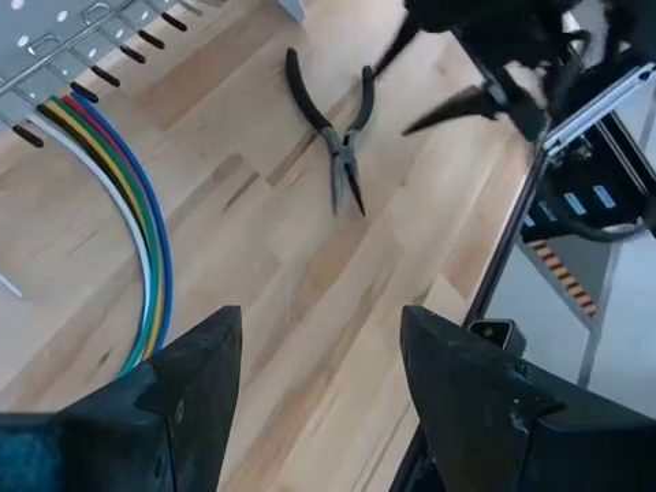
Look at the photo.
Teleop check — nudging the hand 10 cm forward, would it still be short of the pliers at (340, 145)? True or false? True
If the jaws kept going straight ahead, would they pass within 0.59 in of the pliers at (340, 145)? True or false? False
